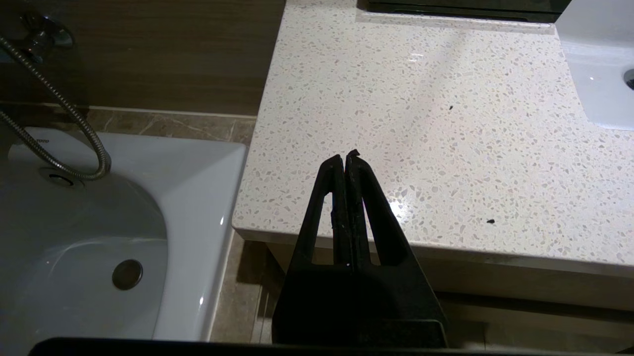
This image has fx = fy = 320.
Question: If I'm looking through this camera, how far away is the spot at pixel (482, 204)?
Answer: 10.5 inches

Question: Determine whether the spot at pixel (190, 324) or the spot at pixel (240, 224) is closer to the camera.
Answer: the spot at pixel (240, 224)

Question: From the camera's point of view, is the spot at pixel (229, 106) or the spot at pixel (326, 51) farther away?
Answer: the spot at pixel (229, 106)

